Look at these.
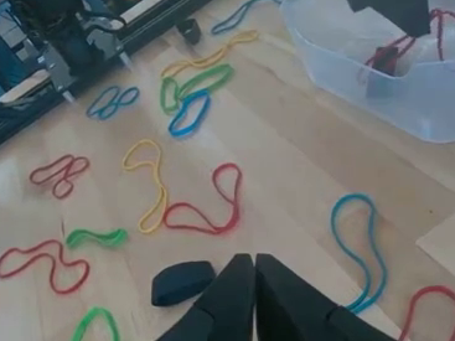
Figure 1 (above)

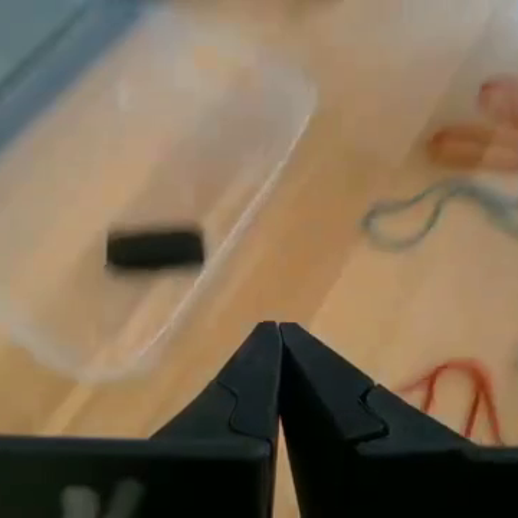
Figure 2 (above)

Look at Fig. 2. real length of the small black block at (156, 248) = 6.0 centimetres
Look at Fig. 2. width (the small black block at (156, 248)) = 2.7 centimetres
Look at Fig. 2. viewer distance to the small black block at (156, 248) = 28.1 centimetres
